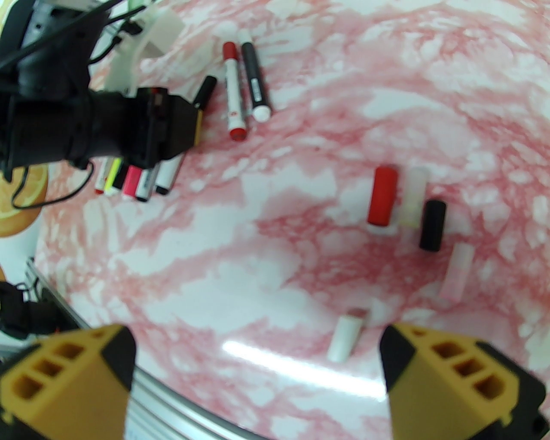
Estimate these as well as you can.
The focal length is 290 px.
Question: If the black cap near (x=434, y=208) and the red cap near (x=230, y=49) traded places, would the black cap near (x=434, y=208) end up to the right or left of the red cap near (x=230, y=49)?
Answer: left

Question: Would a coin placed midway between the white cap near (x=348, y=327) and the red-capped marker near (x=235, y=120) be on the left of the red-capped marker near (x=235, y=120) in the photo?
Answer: no

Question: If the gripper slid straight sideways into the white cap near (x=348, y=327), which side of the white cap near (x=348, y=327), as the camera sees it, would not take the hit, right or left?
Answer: right

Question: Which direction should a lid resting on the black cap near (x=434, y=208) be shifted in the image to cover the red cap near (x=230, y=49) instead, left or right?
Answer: left

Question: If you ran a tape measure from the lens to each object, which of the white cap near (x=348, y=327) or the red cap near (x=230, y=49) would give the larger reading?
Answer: the red cap

